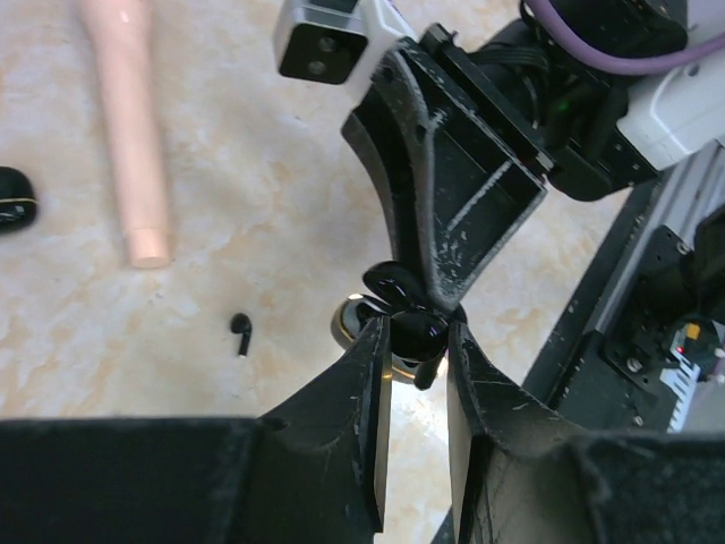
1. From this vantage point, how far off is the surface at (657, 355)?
461 mm.
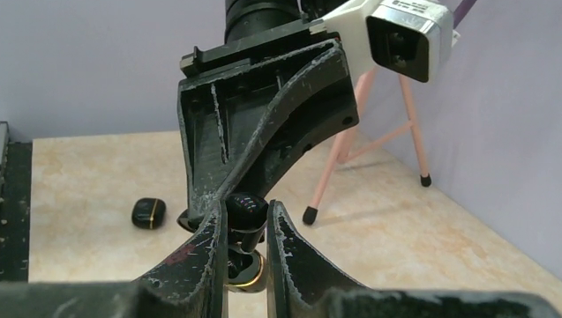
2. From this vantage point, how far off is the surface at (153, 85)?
761 mm.
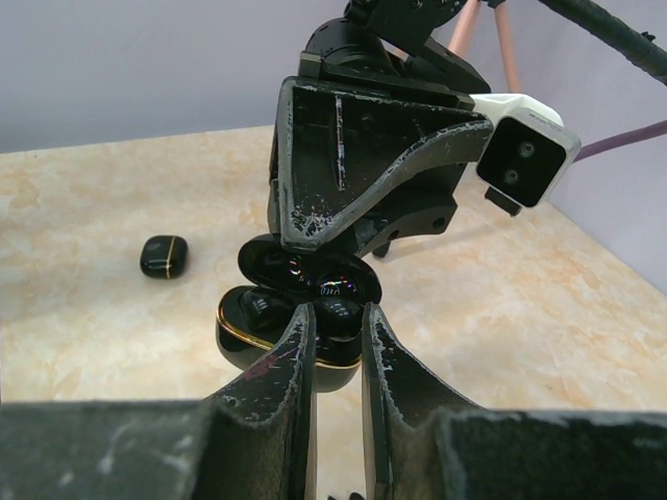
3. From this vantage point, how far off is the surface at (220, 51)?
685 mm.
